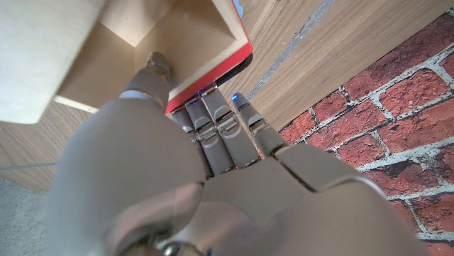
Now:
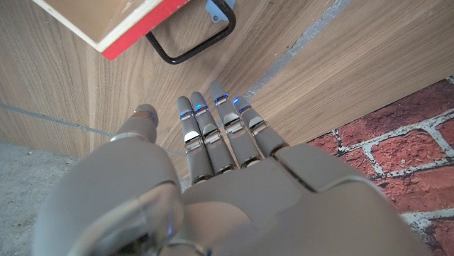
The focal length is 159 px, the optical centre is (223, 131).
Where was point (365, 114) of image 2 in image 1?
[369, 64]
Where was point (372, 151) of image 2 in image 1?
[380, 100]
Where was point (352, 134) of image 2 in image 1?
[359, 86]
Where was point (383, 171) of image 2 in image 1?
[393, 116]
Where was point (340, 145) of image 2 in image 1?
[348, 100]
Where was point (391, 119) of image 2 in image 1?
[396, 64]
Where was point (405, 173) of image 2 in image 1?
[413, 112]
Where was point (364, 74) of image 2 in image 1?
[370, 32]
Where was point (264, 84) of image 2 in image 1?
[274, 71]
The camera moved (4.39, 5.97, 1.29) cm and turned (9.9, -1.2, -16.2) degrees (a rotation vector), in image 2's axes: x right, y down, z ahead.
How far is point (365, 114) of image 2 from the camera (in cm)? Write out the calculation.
Match in image 1: (369, 64)
Lens distortion: small, but non-square pixels can throw off triangulation
Estimated depth ≈ 36.4 cm
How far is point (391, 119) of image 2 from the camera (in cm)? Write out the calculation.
Match in image 1: (396, 64)
Lens distortion: small, but non-square pixels can throw off triangulation
Estimated depth ≈ 33.4 cm
